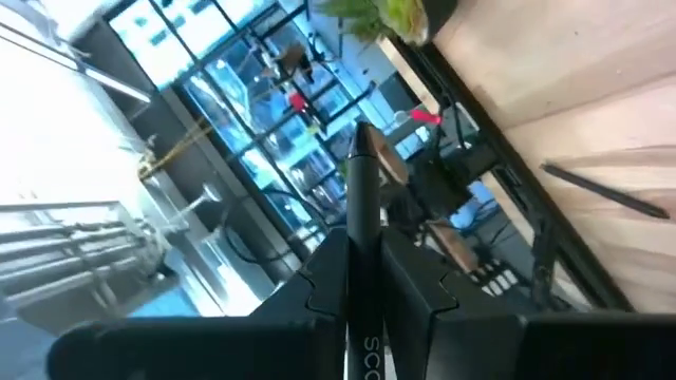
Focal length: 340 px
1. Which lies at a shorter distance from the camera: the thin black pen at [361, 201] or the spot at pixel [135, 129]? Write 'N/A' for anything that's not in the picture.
thin black pen at [361, 201]
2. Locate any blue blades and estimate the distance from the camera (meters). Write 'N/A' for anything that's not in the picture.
N/A
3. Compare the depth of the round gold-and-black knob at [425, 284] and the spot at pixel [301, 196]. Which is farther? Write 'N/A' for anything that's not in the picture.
N/A
